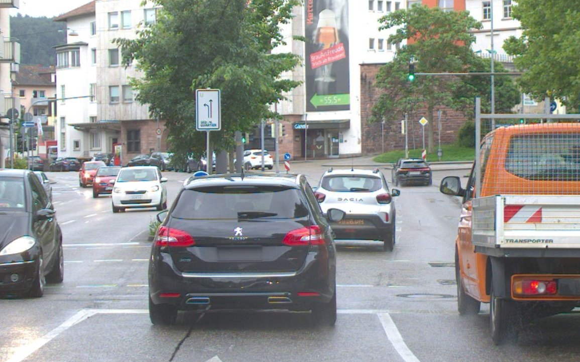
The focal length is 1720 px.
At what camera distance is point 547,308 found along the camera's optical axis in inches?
519

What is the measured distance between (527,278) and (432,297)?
7367mm

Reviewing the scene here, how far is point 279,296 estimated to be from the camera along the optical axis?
15.1 meters

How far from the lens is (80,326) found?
1634 centimetres

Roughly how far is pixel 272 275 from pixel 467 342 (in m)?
1.79

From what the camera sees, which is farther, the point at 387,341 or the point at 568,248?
the point at 387,341

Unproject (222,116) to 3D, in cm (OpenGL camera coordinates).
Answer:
(-139, 131, -3516)

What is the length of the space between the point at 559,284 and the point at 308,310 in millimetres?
3293

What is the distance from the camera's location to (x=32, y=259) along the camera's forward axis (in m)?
21.0

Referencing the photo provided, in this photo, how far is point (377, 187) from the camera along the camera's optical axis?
104 ft

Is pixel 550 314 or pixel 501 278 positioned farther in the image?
pixel 501 278

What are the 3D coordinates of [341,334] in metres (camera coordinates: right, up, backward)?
(0.46, -1.36, -15.36)

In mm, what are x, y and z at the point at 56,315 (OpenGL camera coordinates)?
(-2407, -1386, -17788)

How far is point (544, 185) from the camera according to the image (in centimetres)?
1524

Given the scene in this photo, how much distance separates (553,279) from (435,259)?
47.3 ft

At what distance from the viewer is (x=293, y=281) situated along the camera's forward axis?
49.4ft

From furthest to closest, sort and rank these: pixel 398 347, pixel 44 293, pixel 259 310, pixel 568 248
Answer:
pixel 44 293
pixel 259 310
pixel 398 347
pixel 568 248

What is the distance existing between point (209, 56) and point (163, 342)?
74.6ft

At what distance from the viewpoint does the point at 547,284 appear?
1321cm

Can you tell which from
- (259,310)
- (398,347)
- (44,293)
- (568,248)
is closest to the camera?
(568,248)

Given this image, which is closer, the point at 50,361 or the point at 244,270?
the point at 50,361

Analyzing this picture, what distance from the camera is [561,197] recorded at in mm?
15213

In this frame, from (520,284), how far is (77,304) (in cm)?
746
